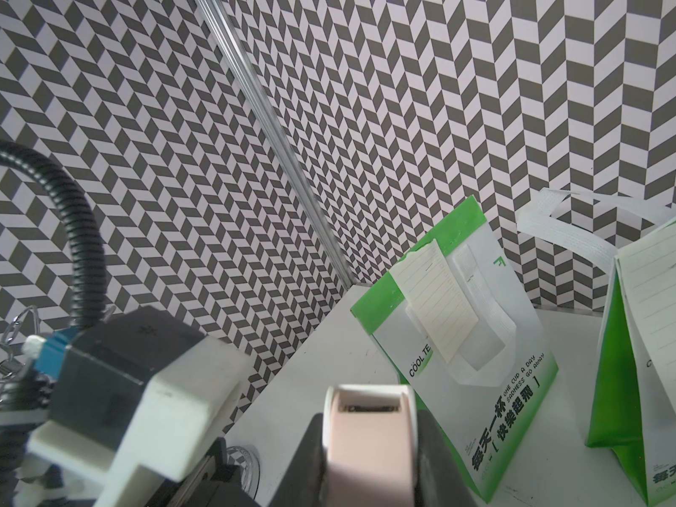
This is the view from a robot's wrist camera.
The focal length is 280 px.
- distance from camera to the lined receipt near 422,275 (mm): 293
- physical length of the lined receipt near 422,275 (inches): 4.3
